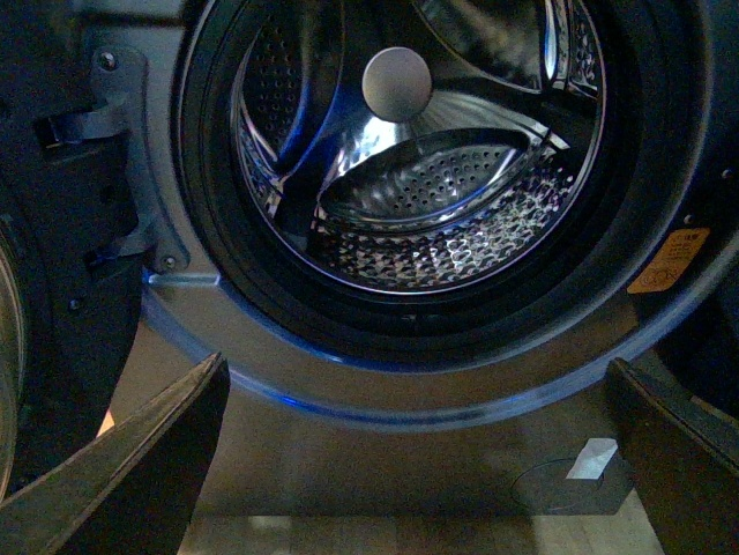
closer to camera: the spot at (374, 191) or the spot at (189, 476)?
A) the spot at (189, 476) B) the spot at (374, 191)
A) the spot at (189, 476)
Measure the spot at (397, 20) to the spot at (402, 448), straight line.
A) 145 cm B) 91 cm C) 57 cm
C) 57 cm
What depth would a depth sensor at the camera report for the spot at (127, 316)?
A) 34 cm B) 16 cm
A) 34 cm
